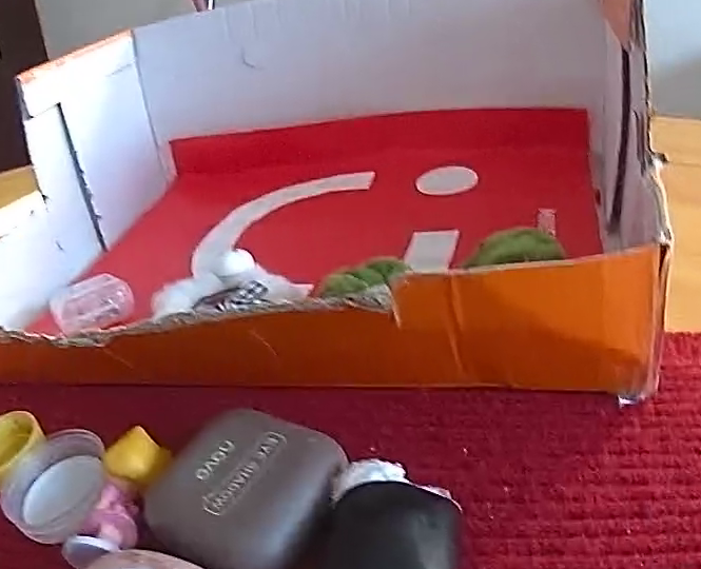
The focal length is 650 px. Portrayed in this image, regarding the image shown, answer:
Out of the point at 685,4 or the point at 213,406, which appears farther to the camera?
the point at 685,4

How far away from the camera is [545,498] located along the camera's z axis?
0.162 metres

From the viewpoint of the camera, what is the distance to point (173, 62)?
380mm

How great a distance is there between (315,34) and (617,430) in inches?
11.03

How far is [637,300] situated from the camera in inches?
6.53

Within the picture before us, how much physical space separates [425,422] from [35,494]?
5.25 inches

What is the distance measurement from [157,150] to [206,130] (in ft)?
0.121

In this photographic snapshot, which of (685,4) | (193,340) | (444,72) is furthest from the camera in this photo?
(685,4)

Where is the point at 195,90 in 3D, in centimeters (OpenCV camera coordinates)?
(-9.7, -12.4, 38.7)

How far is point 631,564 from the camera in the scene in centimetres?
13.9

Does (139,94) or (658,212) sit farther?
(139,94)

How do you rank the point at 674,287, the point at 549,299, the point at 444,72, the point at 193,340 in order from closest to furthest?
the point at 549,299 → the point at 193,340 → the point at 674,287 → the point at 444,72

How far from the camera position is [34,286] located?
0.984ft

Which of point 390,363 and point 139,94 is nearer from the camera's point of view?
point 390,363

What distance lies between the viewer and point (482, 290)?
0.163 metres

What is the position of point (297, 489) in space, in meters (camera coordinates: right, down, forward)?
(-0.014, 0.051, 0.158)

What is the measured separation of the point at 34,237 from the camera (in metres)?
0.301

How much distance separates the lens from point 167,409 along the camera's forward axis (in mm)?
223

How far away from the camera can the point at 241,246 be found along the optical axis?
1.043 feet

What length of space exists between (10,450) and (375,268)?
0.151 m

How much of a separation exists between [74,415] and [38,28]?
5.424 feet

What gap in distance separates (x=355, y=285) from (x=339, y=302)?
0.048 metres

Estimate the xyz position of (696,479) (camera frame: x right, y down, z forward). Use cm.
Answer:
(9.6, 5.1, 15.6)
